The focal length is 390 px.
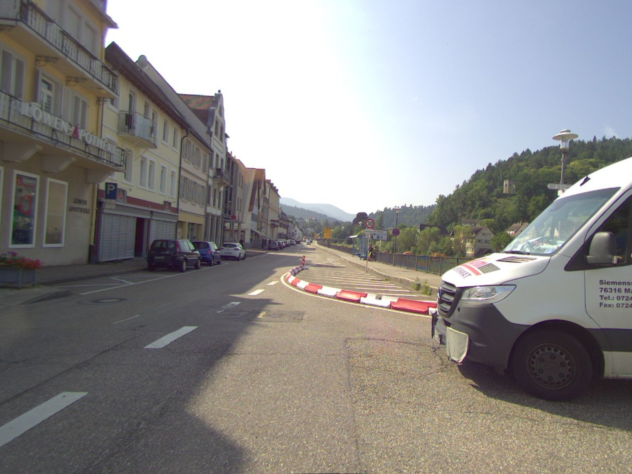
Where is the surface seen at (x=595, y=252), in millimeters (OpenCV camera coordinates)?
(2684, 145, 3616)

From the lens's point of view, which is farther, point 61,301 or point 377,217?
point 377,217

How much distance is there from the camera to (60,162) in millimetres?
14646

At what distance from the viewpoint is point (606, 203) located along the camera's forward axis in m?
3.68

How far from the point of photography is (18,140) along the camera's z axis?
12.4m

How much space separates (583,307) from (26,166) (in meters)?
16.6

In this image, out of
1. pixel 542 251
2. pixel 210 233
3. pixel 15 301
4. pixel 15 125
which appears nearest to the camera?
pixel 542 251

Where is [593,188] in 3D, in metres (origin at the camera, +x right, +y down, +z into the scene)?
(3.07, -0.52, 4.18)

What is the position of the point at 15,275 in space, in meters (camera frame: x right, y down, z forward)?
(-7.16, 0.88, 9.61)

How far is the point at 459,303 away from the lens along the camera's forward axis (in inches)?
168

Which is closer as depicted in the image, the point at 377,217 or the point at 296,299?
the point at 296,299

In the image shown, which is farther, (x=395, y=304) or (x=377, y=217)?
(x=377, y=217)

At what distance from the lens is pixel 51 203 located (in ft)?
50.5

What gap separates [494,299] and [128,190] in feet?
71.6

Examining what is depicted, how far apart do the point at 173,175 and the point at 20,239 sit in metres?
15.4

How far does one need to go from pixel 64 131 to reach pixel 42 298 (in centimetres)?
678

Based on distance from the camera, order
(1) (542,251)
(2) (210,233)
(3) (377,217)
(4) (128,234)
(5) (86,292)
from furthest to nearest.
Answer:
(2) (210,233) > (3) (377,217) > (4) (128,234) > (5) (86,292) > (1) (542,251)

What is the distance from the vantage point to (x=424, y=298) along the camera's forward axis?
10.5 m

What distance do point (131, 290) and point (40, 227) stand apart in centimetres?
622

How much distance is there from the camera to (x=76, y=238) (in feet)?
56.4

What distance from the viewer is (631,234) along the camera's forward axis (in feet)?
13.0

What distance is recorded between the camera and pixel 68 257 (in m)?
16.8

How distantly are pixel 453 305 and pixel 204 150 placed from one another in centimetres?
3518
